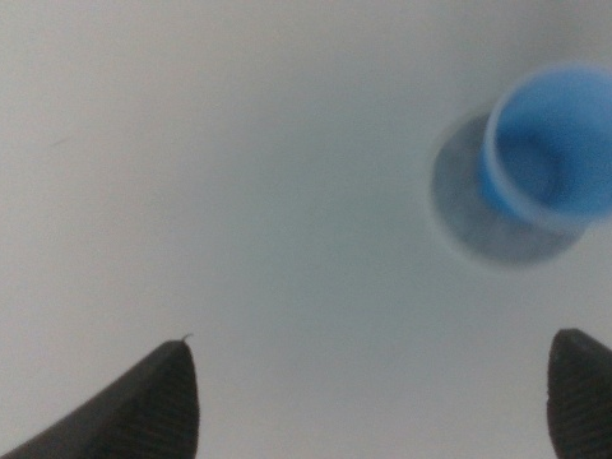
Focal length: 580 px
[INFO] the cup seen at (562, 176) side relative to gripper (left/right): Right
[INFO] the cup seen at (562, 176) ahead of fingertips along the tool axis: 19.3 centimeters
